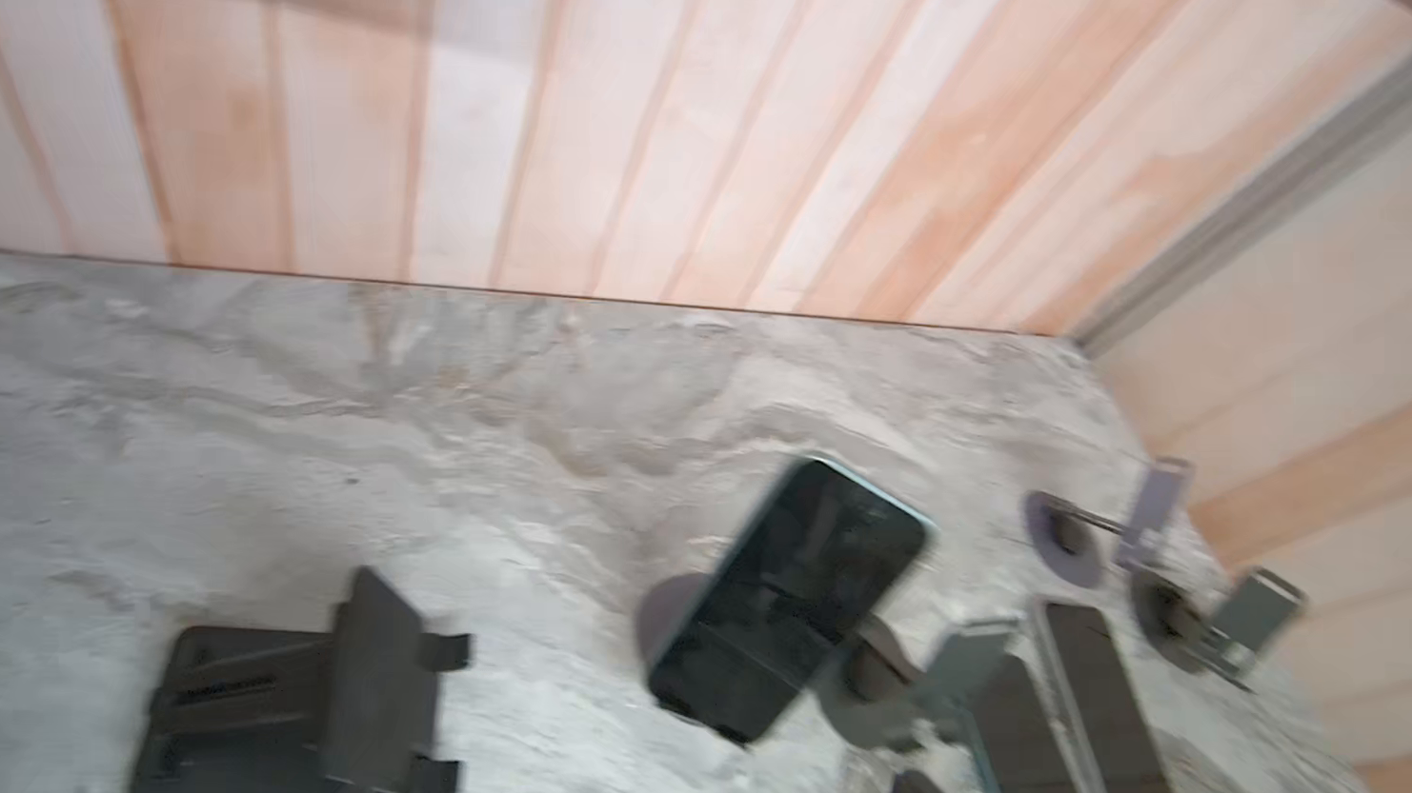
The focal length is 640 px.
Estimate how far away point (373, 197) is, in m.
0.409
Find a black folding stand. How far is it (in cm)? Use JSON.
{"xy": [291, 719], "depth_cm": 23.7}
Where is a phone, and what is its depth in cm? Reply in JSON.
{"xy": [789, 596], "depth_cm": 29.0}
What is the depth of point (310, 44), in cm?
33.3
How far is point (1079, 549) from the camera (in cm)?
55.2
